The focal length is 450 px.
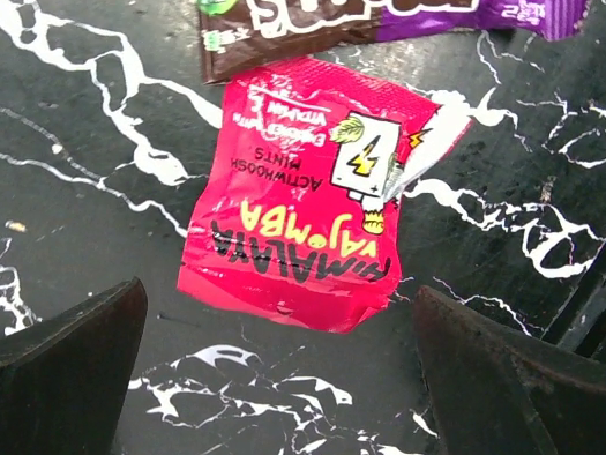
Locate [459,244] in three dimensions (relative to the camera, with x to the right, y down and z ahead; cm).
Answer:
(6.5, 0.7, 19.1)

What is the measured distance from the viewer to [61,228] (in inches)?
6.85

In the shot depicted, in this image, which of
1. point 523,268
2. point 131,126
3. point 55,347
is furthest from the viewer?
point 523,268

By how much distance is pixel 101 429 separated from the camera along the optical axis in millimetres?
112

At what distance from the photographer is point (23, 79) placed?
15.5 centimetres

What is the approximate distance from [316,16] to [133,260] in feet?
0.376

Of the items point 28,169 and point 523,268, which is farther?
point 523,268

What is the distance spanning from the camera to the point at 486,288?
7.86 inches

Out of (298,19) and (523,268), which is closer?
(298,19)

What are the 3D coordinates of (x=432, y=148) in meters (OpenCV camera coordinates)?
(0.048, -0.029, 0.170)

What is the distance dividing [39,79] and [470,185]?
0.541 ft

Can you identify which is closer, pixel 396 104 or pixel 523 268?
pixel 396 104

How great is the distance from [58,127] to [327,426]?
7.00 inches

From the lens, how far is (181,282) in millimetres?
178

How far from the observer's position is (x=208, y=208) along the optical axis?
0.169 meters

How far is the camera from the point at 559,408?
2.82 inches

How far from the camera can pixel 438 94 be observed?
0.169 metres

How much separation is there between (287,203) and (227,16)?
6.6 cm

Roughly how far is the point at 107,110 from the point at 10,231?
6.4 centimetres

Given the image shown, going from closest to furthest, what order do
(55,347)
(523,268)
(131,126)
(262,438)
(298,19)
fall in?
(55,347)
(298,19)
(131,126)
(523,268)
(262,438)

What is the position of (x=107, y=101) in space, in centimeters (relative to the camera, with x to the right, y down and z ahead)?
(-7.0, -4.5, 15.9)

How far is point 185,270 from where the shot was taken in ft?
0.576

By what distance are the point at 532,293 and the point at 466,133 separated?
0.265 ft
